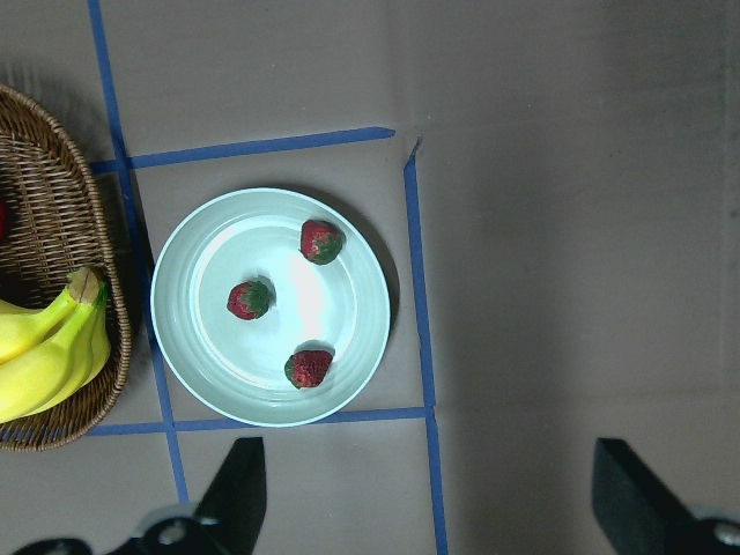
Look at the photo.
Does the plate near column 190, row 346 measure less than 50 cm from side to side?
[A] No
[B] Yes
[B] Yes
